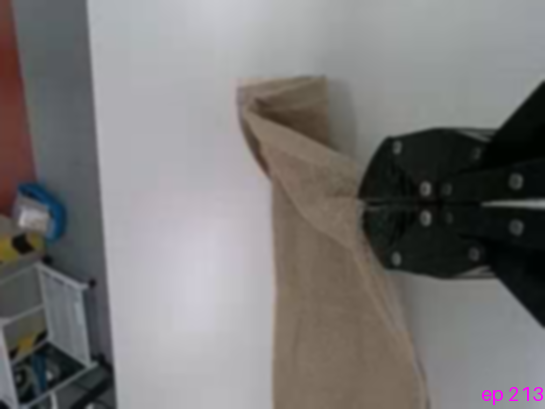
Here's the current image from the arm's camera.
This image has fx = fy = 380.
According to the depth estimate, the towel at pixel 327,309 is 0.358 m from the camera.
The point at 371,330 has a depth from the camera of 0.339 m.
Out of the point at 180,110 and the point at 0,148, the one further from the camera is the point at 0,148.
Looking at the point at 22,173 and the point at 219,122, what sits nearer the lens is the point at 219,122.
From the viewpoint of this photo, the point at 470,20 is 0.264 m away.
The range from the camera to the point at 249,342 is 0.440 m.
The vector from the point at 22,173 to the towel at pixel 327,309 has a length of 2.210 m.
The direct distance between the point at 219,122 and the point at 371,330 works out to 0.235 m.
